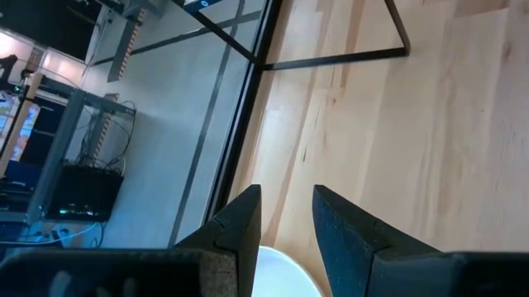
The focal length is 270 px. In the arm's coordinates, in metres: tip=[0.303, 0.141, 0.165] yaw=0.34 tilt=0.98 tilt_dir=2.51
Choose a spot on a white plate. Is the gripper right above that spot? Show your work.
White plate: pixel (285, 276)
Going straight down, the gripper lands at: (406, 232)
Gap right in the image ≈ -0.129 m
Gap up in the image ≈ -0.037 m
Image right, in the arm's axes = (cos(yaw), sin(yaw)) = (cos(0.34), sin(0.34)) = (0.943, 0.333)
Image up, in the arm's axes = (-sin(yaw), cos(yaw)) = (-0.333, 0.943)
Move = gap right × image right + gap up × image up = -0.129 × (0.943, 0.333) + (-0.037) × (-0.333, 0.943) = (-0.109, -0.078) m
Goal = tip + move = (0.303, 0.141) + (-0.109, -0.078) = (0.194, 0.063) m
Length of the move = √((-0.109)² + (-0.078)²) = 0.134 m
Lined up (within 0.02 m)? 0.134 ≥ 0.02, so no
